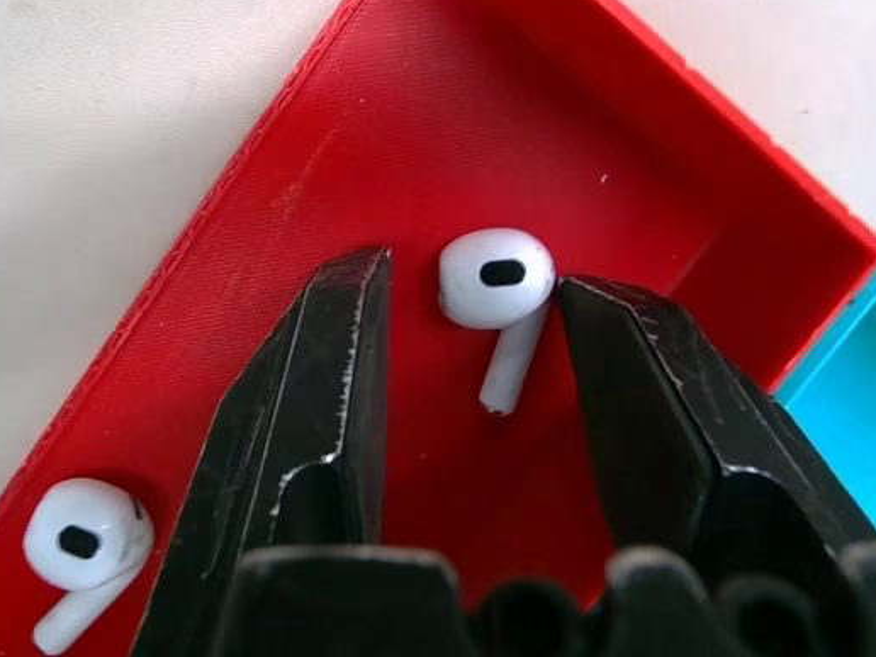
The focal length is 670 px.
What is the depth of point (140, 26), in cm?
9.4
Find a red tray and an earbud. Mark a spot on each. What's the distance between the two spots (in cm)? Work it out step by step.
Red tray: pixel (477, 89), depth ≈ 9.9 cm
Earbud: pixel (89, 539), depth ≈ 9.6 cm
Gap across the image ≈ 8.7 cm
Depth gap = 9.9 - 9.6 = 0.3 cm
Straight-line distance = sqrt(gap across the image^2 + depth gap^2) = sqrt(8.7^2 + 0.3^2) = 8.7 cm
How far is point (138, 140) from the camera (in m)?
0.096
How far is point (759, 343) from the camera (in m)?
0.087
